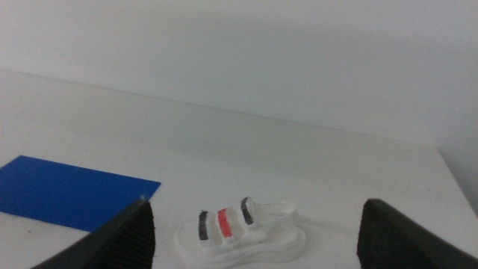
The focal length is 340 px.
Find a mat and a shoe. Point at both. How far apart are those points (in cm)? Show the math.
Mat: pixel (71, 192), depth ≈ 39.6 cm
Shoe: pixel (239, 233), depth ≈ 30.7 cm
Offset across the image ≈ 19.6 cm
Depth offset = 39.6 - 30.7 = 8.9 cm
Total distance = √(offset across the image² + depth offset²) = √(19.6² + 8.9²) = 21.5 cm
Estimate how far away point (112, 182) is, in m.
0.421
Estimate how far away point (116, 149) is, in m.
0.496
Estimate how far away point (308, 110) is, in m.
0.628
